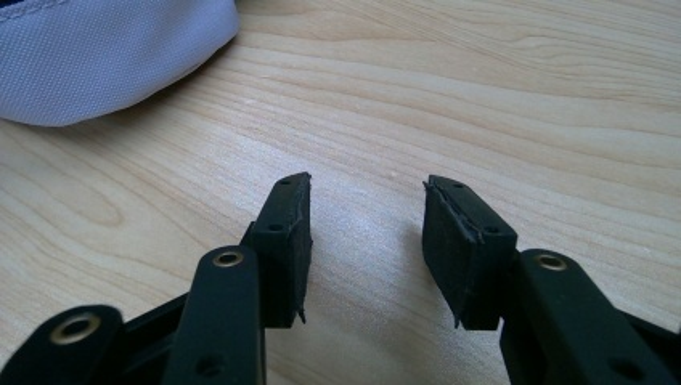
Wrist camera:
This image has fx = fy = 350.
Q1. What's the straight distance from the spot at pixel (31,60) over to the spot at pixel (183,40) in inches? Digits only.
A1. 1.8

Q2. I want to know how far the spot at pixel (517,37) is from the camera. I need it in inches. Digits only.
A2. 6.4

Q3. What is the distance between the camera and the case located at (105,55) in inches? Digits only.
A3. 4.2

